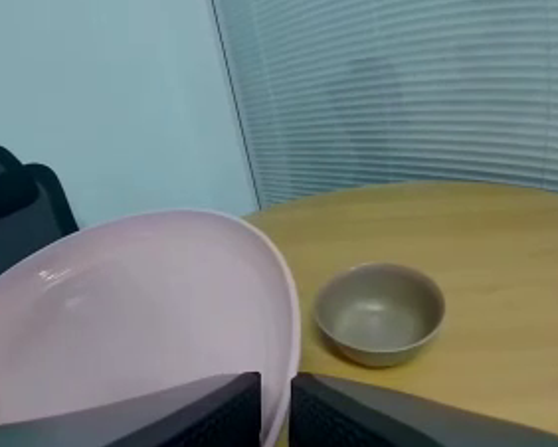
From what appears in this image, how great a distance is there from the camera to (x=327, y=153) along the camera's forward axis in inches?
32.46

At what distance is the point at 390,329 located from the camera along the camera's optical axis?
26.4 centimetres

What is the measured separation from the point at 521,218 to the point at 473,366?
0.288 metres

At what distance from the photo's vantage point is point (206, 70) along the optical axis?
36.81 inches

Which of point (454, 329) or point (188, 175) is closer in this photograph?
point (454, 329)

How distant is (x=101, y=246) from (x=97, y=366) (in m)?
0.085

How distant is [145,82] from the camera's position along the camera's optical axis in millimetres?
884

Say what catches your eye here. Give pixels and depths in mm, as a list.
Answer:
- bowl (380, 311): 282 mm
- pink plate (119, 317): 166 mm

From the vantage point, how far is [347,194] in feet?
1.883

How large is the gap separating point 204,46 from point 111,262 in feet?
3.149

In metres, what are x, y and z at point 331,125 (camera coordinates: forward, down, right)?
(0.775, -0.265, 0.141)

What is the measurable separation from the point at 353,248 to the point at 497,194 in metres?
0.294

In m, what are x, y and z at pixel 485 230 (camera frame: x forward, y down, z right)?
(0.370, 0.010, 0.292)

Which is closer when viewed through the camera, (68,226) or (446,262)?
(446,262)

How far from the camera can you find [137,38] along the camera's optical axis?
829mm

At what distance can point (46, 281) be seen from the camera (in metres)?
0.191

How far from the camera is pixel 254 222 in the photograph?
1.784ft

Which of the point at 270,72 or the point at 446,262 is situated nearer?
the point at 446,262
